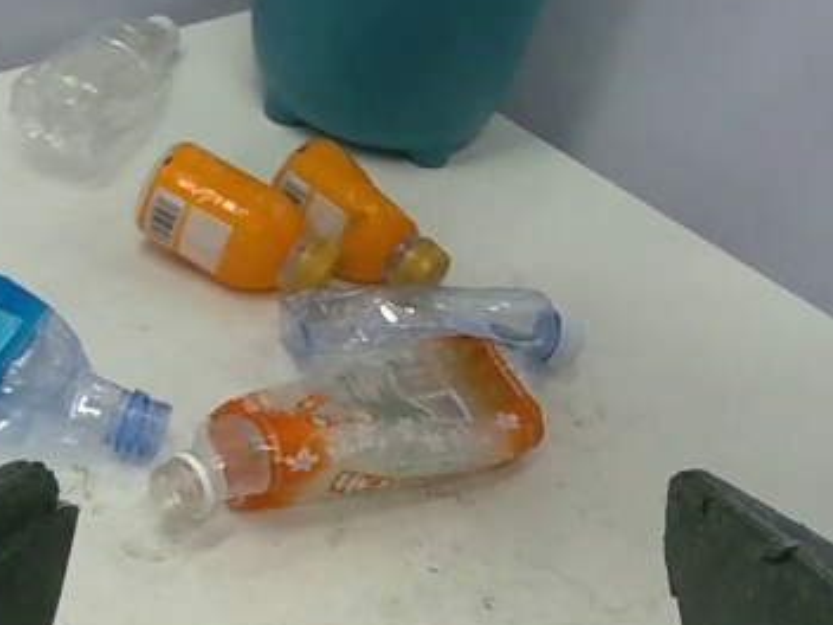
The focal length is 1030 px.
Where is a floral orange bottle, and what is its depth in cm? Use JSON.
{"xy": [417, 415], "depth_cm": 52.4}
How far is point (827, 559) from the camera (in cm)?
10.3
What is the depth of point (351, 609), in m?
0.48
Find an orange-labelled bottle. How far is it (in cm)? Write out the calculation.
Position in the image: (214, 216)
Edge pixels: (149, 176), (324, 280)
Size in pixels = √((324 − 149)² + (280 − 176)²) = 204 px
Physical size ≈ 11.7 cm
Distance = focal length × physical size / size in pixels = 1030 × 11.7 / 204 = 59.1 cm
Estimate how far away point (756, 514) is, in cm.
11.9
